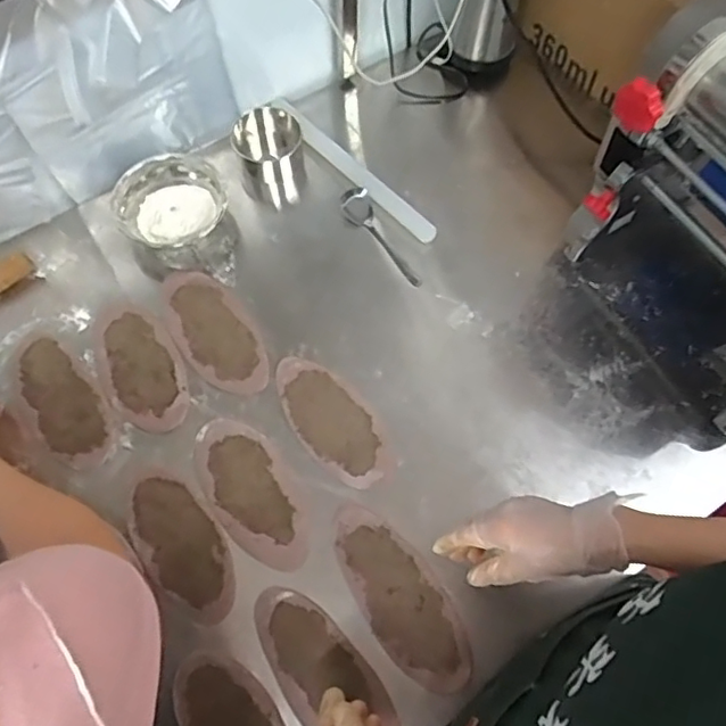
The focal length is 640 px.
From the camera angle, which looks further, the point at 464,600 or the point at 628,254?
the point at 628,254

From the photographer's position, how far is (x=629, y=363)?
796 mm

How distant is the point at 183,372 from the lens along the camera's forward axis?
0.778 m

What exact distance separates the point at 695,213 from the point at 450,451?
38.7 centimetres

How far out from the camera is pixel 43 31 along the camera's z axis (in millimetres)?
658

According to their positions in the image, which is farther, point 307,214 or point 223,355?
point 307,214

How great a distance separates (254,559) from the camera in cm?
69.6

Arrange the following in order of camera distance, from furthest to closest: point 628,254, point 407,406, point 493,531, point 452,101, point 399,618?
point 452,101, point 628,254, point 407,406, point 399,618, point 493,531

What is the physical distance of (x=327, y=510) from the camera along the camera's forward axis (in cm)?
71.7

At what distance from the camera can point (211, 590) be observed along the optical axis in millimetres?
682

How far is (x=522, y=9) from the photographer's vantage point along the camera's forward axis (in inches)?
37.74

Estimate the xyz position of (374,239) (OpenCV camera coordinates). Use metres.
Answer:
(0.016, -0.167, 0.861)

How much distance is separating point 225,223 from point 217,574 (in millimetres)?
467

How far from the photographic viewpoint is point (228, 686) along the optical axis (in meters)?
0.643

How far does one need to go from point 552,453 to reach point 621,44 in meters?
0.578

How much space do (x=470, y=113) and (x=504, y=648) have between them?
76.2cm

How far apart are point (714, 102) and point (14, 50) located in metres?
0.689

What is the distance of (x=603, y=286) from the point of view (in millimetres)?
844

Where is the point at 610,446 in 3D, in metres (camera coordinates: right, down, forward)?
(0.294, 0.099, 0.756)

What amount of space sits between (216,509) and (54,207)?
1.533 feet

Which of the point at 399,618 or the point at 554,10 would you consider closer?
the point at 399,618

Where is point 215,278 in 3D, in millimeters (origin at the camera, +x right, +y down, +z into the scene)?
(-193, -111, 834)

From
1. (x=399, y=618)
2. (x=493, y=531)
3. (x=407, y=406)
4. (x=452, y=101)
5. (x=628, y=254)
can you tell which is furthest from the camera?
(x=452, y=101)
